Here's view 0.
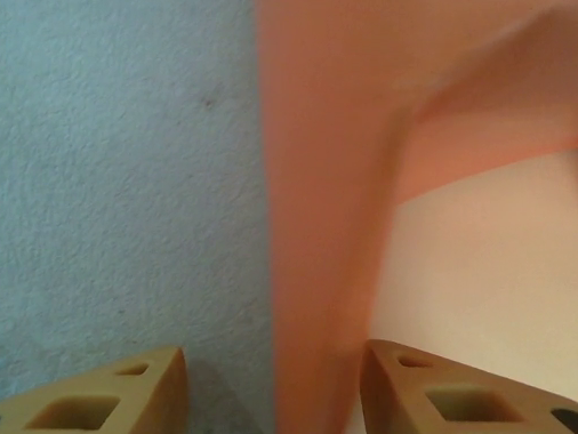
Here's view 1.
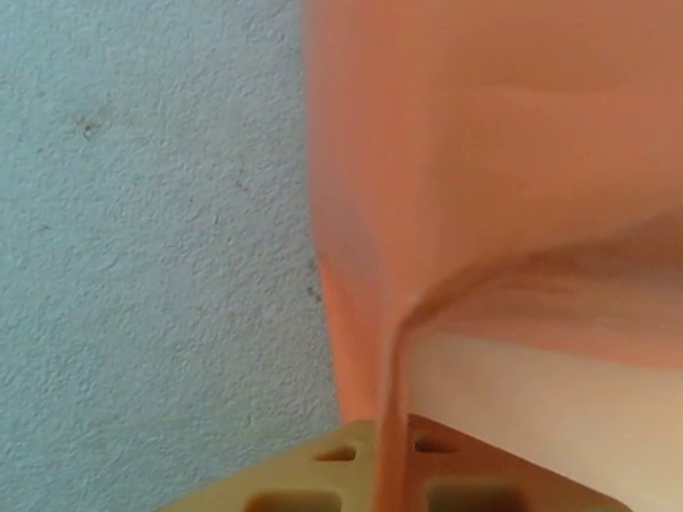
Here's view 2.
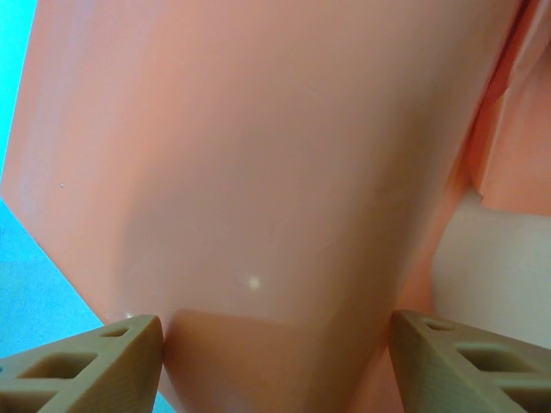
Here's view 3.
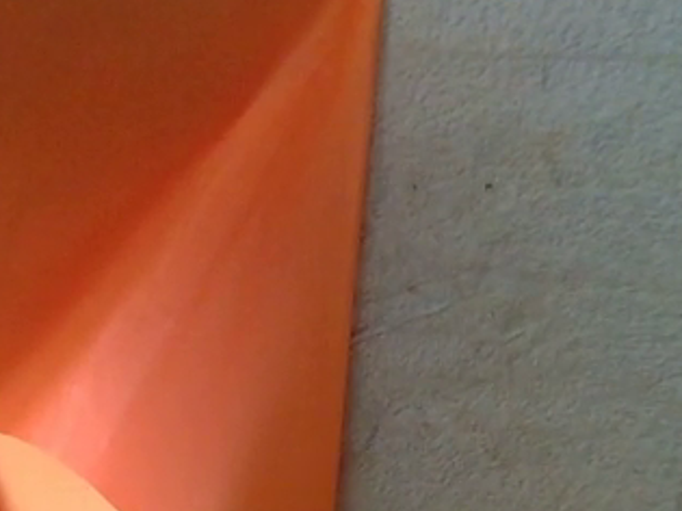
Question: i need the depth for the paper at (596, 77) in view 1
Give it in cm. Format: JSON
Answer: {"answer_cm": 10.5}

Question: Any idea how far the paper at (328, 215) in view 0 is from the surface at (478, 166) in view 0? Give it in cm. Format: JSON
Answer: {"answer_cm": 4.0}

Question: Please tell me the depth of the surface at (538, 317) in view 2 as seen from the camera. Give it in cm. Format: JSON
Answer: {"answer_cm": 10.0}

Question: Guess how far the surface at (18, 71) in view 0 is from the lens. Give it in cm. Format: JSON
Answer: {"answer_cm": 8.8}

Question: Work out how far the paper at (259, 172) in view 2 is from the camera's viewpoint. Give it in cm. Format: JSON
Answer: {"answer_cm": 8.4}

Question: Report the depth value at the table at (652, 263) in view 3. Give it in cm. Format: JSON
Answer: {"answer_cm": 7.6}

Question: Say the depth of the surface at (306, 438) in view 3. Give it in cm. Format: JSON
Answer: {"answer_cm": 9.5}

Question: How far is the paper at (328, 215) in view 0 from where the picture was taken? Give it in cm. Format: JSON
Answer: {"answer_cm": 10.3}

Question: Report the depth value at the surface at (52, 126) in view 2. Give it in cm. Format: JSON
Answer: {"answer_cm": 13.9}

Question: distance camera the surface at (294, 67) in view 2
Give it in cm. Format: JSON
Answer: {"answer_cm": 8.0}

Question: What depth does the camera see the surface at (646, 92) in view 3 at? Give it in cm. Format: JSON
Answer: {"answer_cm": 7.4}

